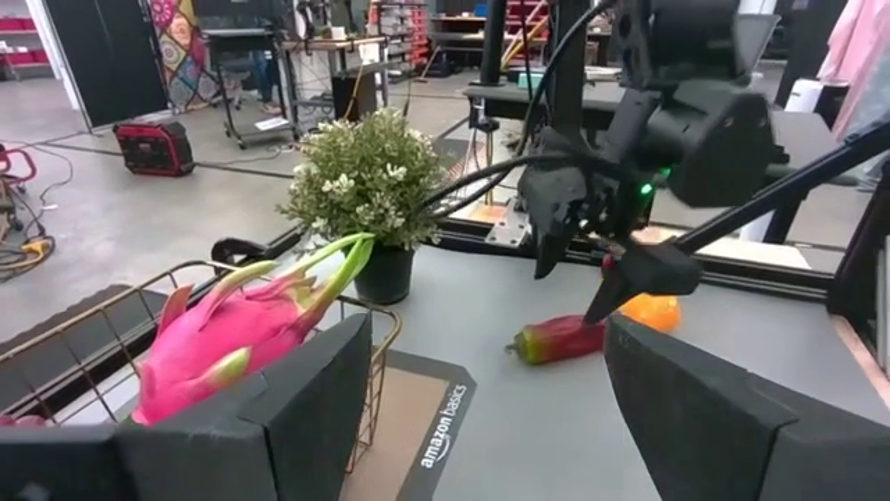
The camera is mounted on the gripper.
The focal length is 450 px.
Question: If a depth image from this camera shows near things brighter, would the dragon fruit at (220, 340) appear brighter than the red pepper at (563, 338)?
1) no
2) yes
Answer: 2)

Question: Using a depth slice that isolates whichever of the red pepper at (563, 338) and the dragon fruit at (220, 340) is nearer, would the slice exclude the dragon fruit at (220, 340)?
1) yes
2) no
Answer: 2)

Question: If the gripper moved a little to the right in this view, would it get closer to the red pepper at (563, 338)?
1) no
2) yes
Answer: 2)

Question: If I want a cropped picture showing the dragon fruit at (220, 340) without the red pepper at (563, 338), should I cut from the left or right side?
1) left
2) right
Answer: 2)

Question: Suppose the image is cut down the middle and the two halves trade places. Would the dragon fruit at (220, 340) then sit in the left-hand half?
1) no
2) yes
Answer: 1)

